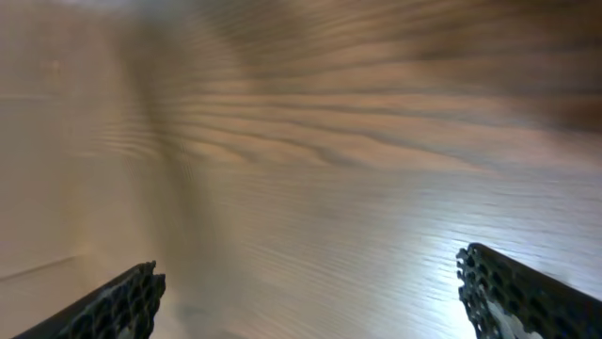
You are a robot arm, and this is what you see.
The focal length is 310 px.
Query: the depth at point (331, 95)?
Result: 19.6cm.
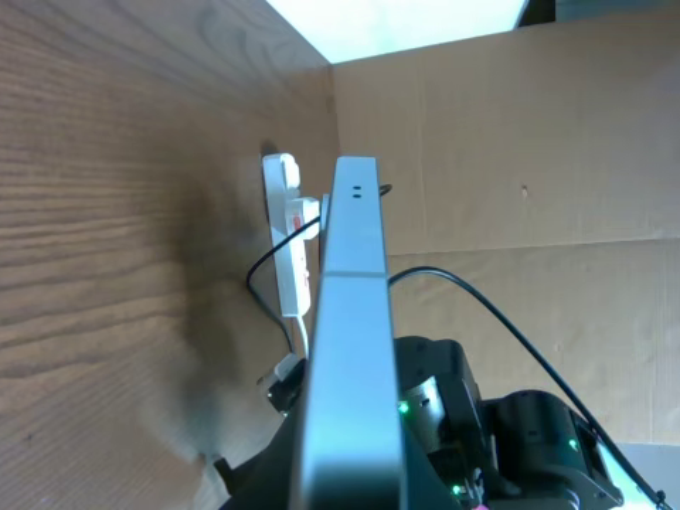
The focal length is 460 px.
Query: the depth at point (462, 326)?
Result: 98.2cm.
